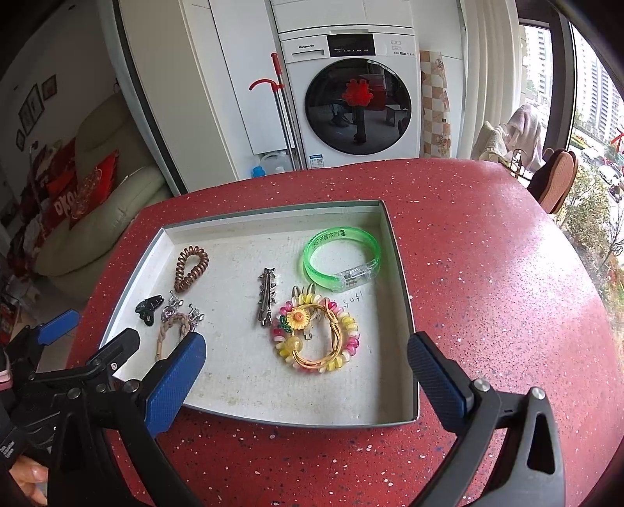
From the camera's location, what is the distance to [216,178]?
0.920 m

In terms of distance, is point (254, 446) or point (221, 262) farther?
point (221, 262)

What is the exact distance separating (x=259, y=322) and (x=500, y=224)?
31.2 centimetres

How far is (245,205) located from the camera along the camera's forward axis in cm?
34.3

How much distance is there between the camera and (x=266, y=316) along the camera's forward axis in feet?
0.657

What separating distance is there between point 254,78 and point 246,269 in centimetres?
104.5

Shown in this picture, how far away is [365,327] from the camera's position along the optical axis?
18.6cm

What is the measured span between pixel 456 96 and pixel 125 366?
1584 millimetres

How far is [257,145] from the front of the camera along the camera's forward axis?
3.625ft

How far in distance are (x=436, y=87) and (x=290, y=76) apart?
2.302ft

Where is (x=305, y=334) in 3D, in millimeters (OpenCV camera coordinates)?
(0, 54, 186)

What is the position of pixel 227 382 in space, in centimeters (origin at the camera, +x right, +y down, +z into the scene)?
(-6.3, 9.5, 17.4)

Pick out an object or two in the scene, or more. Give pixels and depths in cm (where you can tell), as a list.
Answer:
- silver hair clip (266, 300): 21.0 cm
- brown coil hair tie (191, 268)
- shallow white tray (397, 273): 18.4 cm
- green bangle (341, 256)
- flower (298, 318): 18.3 cm
- red table (487, 273): 19.5 cm

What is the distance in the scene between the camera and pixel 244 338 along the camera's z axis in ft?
0.649

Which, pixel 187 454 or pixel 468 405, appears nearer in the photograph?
pixel 468 405

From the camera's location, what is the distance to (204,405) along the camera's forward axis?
0.531ft

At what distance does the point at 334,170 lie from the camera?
0.372 m

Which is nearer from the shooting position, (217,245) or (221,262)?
(221,262)
